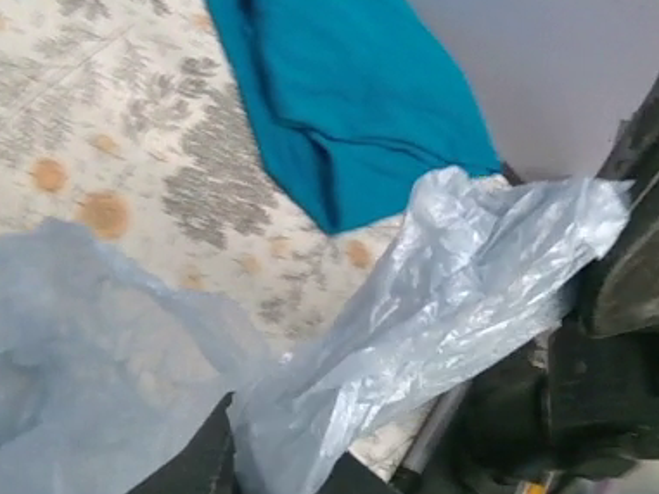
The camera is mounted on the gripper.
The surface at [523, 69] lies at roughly 70.8 centimeters from the camera.
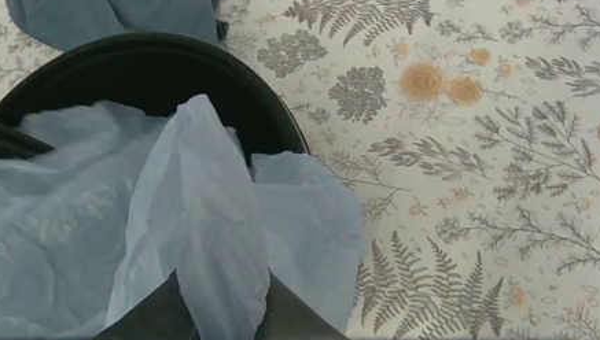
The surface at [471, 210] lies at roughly 54.2 centimeters from the camera.
